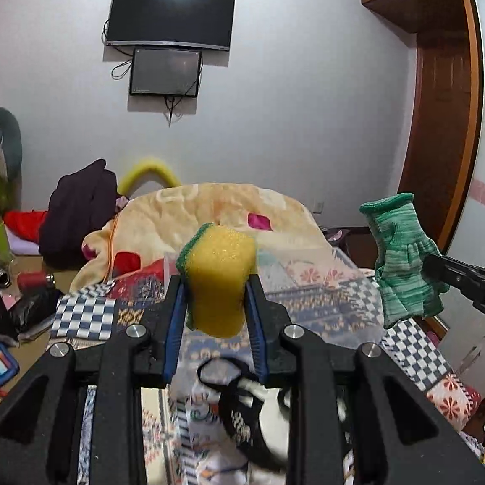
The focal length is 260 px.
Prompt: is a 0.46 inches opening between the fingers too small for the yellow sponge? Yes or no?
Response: Yes

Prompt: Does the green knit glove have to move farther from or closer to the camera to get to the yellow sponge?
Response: Closer

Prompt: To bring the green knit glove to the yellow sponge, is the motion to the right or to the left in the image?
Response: Left

